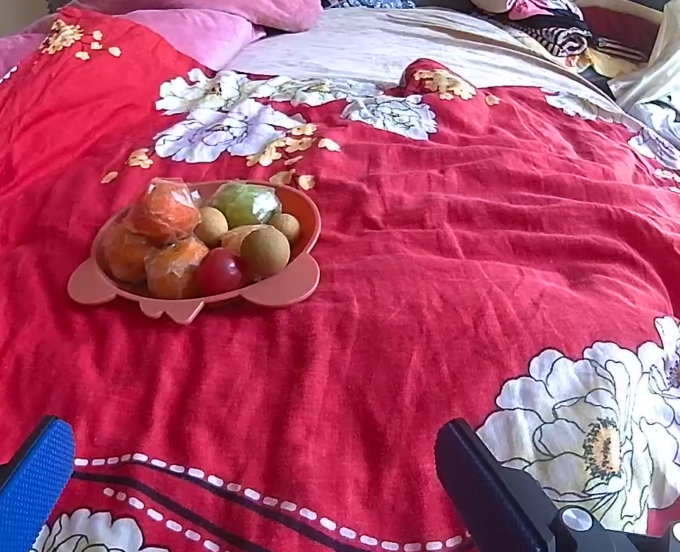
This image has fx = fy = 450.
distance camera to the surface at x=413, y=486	0.170 metres
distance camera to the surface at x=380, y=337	0.221 metres
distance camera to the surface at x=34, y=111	0.378 metres
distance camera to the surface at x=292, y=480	0.172 metres
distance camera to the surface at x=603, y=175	0.376 metres
